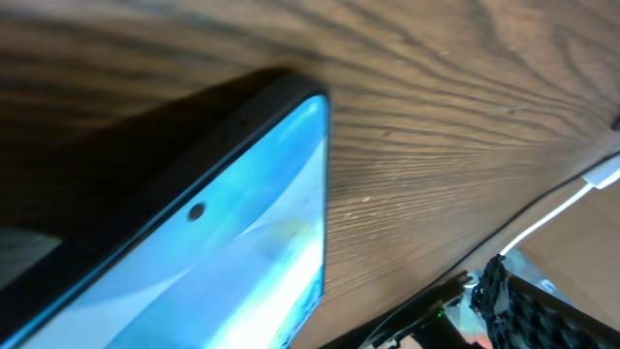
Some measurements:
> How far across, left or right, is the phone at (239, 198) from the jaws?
1.5 centimeters left
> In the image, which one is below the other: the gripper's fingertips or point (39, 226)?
the gripper's fingertips
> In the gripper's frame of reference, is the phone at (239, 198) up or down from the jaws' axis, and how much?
3.7 centimeters up
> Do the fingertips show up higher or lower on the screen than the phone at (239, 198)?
lower
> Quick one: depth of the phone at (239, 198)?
~7.0 centimeters
